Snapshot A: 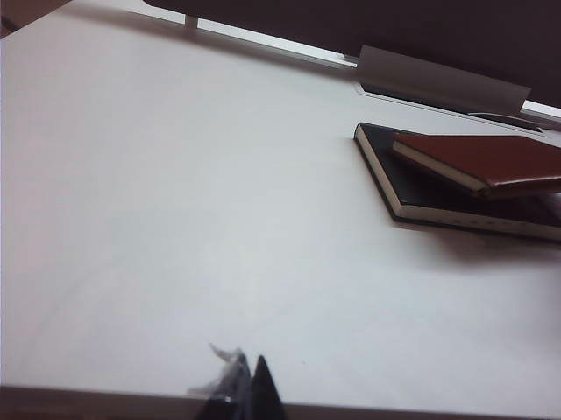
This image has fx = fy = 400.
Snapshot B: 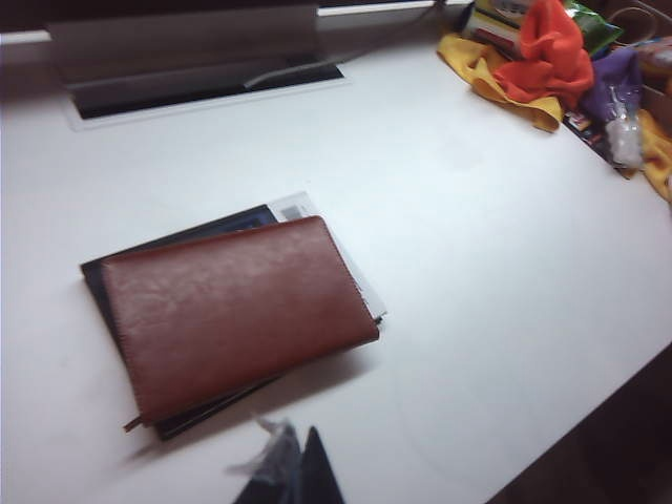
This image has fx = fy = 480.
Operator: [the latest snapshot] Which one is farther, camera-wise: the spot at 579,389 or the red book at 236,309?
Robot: the spot at 579,389
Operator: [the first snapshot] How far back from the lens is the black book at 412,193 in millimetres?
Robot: 397 mm
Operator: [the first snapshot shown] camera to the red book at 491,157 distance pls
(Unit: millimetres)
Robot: 412 mm
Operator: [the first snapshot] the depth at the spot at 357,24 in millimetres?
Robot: 745 mm
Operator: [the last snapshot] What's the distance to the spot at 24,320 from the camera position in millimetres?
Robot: 421 mm
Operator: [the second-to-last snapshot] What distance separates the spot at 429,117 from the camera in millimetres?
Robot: 675 mm
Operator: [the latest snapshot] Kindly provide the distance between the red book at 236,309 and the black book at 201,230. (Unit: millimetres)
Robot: 108 mm
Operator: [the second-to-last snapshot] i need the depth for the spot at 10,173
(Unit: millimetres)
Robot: 310 mm
